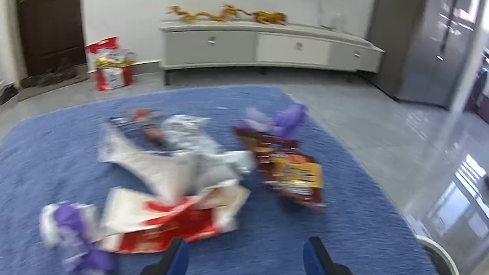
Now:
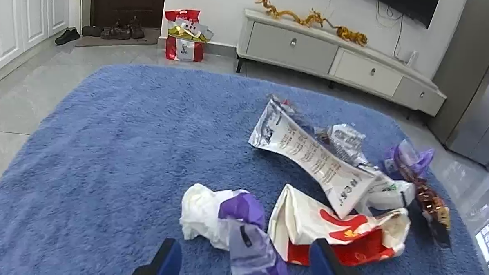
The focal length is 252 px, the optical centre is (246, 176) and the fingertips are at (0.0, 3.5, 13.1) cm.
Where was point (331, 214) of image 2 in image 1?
[158, 203]
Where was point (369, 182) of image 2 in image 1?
[189, 164]
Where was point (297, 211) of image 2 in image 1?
[114, 209]
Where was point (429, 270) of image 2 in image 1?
[305, 236]
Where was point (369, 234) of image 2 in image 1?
[188, 215]
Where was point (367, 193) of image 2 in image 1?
[199, 174]
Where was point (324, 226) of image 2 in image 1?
[139, 217]
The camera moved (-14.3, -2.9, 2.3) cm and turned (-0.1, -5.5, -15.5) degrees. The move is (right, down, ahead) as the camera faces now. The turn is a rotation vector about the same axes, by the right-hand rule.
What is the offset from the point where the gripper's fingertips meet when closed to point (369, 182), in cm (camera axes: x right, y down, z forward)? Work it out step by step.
Match in image 1: (189, 164)
Lens distortion: too large to triangulate
Estimated depth ≈ 20.5 cm
Right of the camera ≈ 11.0 cm
Down from the camera ≈ 0.6 cm
From the fingertips = (right, down, depth) - fingertips = (11.0, 0.6, 20.5) - (0.0, 3.5, 13.1) = (11.0, -2.9, 7.4) cm
Between the fingers? no
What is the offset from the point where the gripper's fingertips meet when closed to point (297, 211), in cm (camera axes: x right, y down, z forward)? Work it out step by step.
Match in image 1: (114, 209)
Lens distortion: too large to triangulate
Estimated depth ≈ 19.6 cm
Right of the camera ≈ 4.1 cm
Down from the camera ≈ 2.8 cm
From the fingertips = (right, down, depth) - fingertips = (4.1, 2.8, 19.6) - (0.0, 3.5, 13.1) = (4.1, -0.7, 6.5) cm
Between the fingers? no
